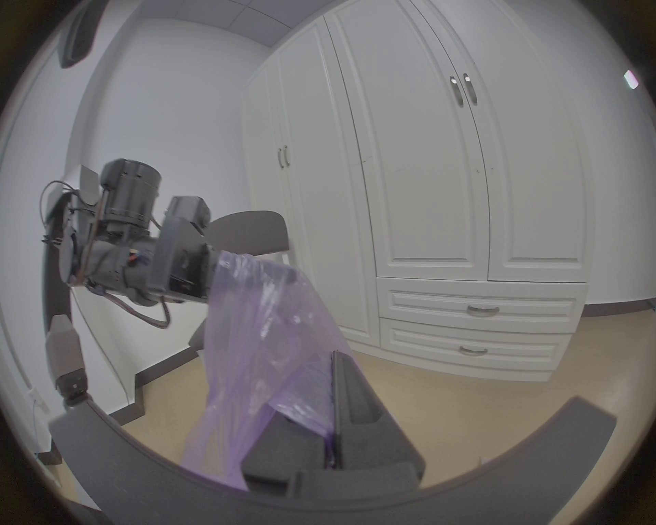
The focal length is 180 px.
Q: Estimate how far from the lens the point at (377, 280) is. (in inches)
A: The camera is 27.3 inches from the point at (377, 280).
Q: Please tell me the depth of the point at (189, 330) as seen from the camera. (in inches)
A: The camera is 36.1 inches from the point at (189, 330).
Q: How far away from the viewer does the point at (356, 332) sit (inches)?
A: Its depth is about 33.2 inches.
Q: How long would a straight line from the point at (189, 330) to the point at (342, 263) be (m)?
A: They're about 1.060 meters apart.
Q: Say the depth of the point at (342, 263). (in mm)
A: The point at (342, 263) sits about 773 millimeters away.
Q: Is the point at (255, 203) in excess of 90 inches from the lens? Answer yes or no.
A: No
